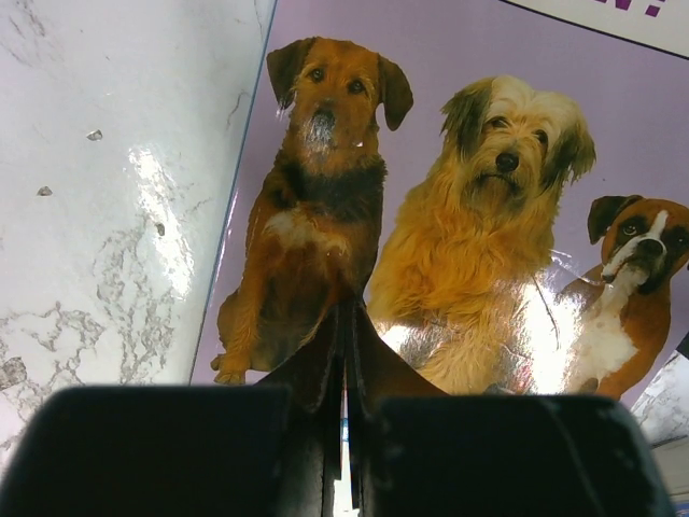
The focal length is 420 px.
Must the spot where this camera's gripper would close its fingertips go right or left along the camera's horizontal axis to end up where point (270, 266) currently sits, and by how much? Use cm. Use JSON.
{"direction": "left", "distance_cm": 2.5}

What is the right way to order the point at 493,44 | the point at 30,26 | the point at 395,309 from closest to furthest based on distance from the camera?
1. the point at 30,26
2. the point at 493,44
3. the point at 395,309

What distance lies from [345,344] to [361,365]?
1.5cm

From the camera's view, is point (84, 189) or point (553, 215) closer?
point (84, 189)

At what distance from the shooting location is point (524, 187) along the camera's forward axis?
0.482 ft

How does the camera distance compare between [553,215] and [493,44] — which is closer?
[493,44]

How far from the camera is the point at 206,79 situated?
0.119 m

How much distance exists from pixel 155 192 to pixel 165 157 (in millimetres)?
11

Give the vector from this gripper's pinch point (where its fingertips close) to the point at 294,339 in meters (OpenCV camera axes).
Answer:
(-0.018, 0.010, 0.001)

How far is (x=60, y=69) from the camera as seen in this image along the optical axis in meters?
0.112

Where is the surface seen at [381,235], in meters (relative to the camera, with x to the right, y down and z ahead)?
(0.011, -0.008, 0.145)

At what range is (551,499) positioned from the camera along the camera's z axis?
2.9 centimetres

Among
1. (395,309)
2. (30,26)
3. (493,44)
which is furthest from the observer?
(395,309)

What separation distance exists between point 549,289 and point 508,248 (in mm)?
28

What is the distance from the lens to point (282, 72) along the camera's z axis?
12.3cm

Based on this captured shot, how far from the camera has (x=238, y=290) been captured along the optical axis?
5.71 inches

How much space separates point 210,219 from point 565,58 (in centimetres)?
12.6

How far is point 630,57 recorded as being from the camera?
0.457 ft

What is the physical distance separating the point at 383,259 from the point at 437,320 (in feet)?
0.108

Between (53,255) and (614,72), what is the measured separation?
192 mm

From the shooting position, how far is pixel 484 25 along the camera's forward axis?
12.7 centimetres

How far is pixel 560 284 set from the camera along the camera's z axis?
166 millimetres

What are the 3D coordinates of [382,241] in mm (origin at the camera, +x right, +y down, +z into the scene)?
(11, -6, 146)

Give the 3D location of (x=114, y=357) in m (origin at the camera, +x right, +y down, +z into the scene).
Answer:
(-0.083, 0.034, 0.146)

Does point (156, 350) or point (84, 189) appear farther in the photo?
point (156, 350)

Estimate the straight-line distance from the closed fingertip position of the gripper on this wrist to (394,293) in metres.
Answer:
0.019

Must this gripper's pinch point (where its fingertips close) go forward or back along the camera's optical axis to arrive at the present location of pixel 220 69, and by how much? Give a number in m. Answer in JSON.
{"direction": "back", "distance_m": 0.030}
